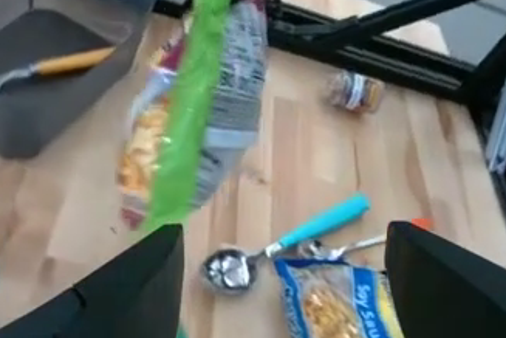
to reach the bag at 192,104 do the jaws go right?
no
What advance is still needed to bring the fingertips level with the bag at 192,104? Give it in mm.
97 mm
